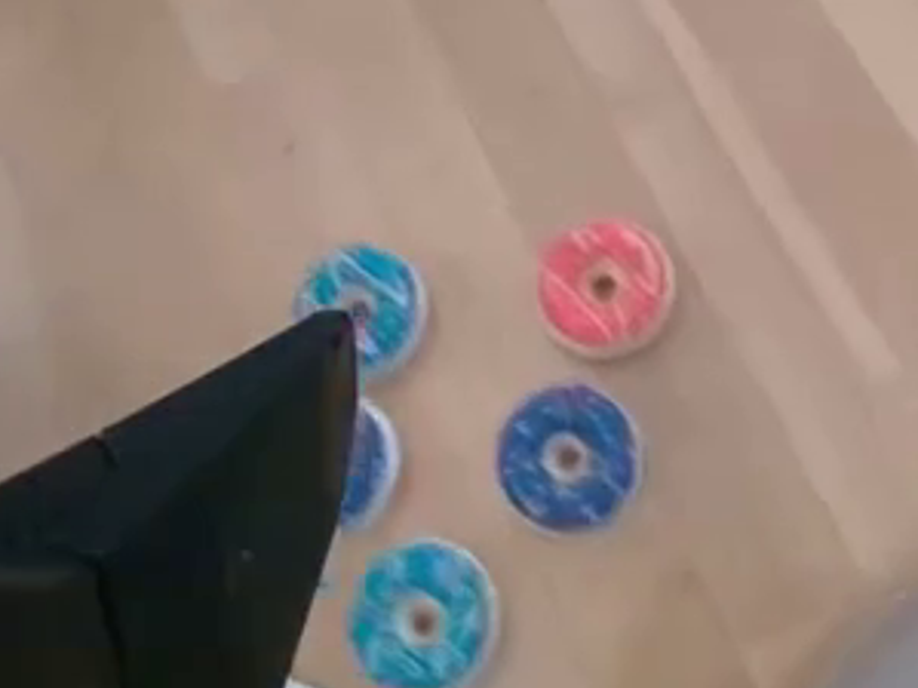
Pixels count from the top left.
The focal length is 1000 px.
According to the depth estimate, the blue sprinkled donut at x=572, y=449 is 33.1 cm from the camera.
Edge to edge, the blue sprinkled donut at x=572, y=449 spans 4.6 cm.
